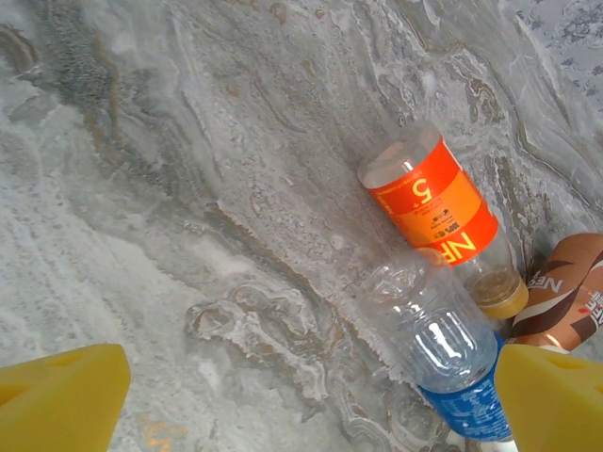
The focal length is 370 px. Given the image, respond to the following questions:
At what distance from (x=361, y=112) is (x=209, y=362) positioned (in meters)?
0.203

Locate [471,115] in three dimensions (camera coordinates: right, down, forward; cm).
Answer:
(15.2, -10.2, 33.7)

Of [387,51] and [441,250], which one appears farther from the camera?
[387,51]

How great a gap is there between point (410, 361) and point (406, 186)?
10.6 cm

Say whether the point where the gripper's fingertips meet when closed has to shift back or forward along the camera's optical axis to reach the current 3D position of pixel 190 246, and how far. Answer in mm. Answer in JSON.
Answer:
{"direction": "forward", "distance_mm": 120}

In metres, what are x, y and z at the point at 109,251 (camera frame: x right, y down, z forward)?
(-0.104, 0.013, 0.194)

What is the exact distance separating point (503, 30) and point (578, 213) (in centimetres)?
20.9

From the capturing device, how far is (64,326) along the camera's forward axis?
0.181 meters

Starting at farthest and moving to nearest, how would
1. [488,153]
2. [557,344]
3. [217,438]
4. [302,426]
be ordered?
[488,153] > [557,344] > [302,426] > [217,438]

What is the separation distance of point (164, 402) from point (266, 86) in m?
0.201

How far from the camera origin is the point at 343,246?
0.846 feet

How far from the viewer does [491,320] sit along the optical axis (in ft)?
1.029

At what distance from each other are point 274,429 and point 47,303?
0.142m

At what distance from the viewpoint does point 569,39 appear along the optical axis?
413 mm

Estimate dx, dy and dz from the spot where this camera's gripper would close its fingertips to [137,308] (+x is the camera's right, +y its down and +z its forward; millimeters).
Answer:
(-91, 9, 103)

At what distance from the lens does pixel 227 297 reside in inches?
8.58

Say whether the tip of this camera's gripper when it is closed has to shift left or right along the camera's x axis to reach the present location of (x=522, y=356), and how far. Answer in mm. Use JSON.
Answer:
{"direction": "right", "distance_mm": 47}

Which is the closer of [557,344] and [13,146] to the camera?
[13,146]

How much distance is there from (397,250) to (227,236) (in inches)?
5.06

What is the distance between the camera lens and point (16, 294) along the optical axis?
17.4cm

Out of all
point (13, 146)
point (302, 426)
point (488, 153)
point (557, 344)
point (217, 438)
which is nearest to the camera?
point (13, 146)

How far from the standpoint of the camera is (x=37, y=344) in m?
0.175

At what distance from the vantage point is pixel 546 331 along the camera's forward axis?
11.23 inches

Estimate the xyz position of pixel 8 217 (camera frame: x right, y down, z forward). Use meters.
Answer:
(-0.143, -0.004, 0.176)

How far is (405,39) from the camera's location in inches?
12.31

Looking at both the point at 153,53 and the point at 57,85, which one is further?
the point at 153,53

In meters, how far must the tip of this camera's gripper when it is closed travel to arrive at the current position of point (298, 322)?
0.145
